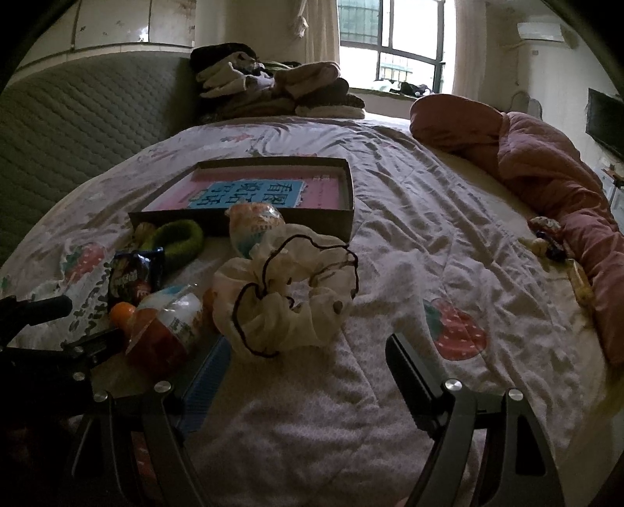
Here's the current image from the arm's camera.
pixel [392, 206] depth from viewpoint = 31.1 centimetres
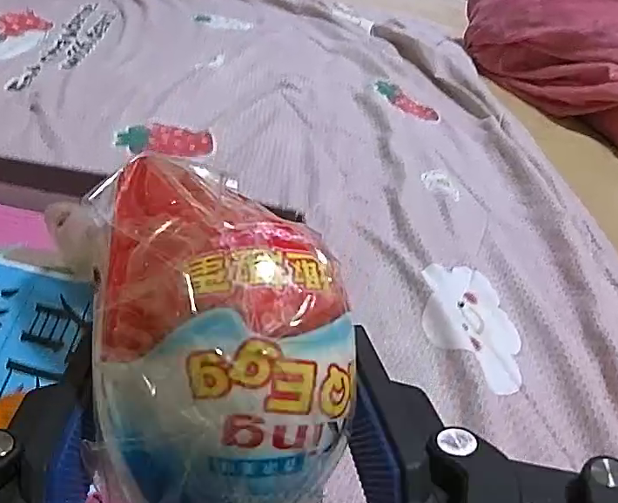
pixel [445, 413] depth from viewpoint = 23.7 centimetres
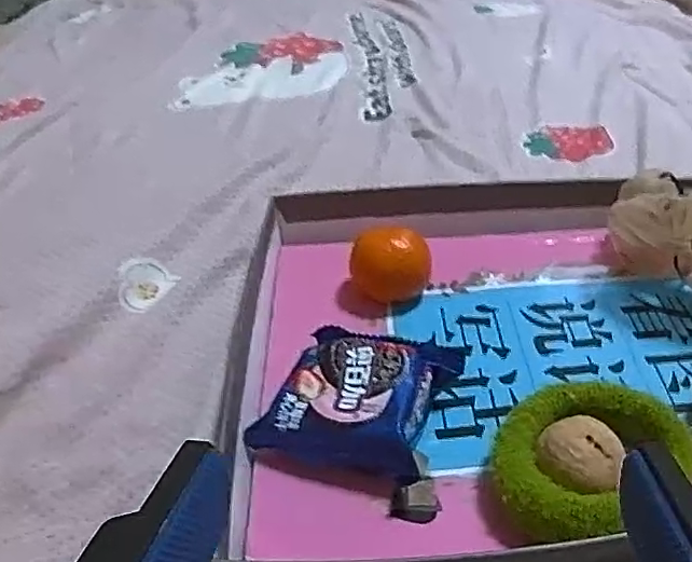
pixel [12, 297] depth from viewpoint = 33.7 centimetres
